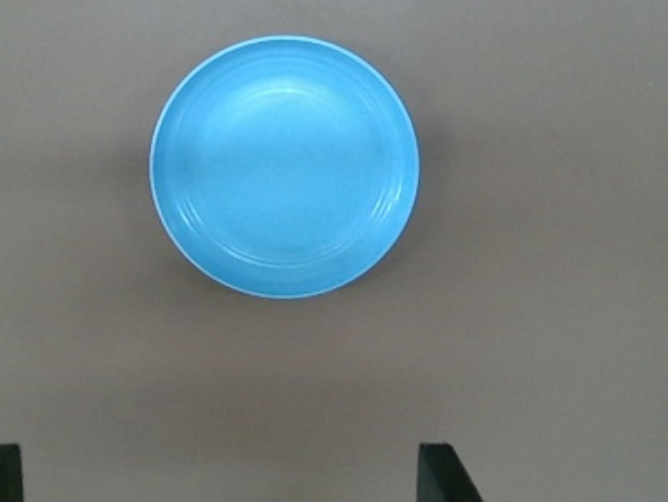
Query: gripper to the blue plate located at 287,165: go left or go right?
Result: right
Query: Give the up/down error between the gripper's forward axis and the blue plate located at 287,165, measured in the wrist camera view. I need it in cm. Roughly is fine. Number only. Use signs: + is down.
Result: -6
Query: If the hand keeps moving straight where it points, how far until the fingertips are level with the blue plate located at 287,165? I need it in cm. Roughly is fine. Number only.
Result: 35
